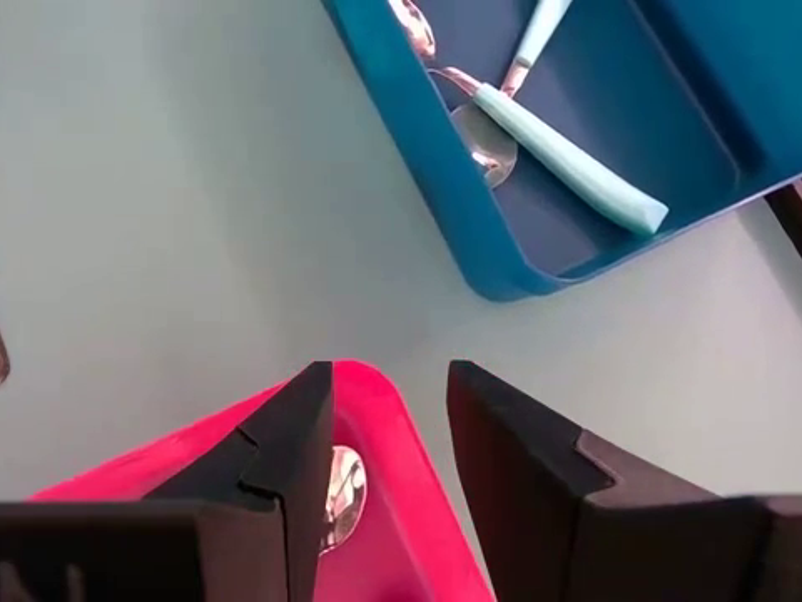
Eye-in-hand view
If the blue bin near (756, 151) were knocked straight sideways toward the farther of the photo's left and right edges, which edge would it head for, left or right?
left
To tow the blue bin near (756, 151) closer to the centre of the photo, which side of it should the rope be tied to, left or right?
left
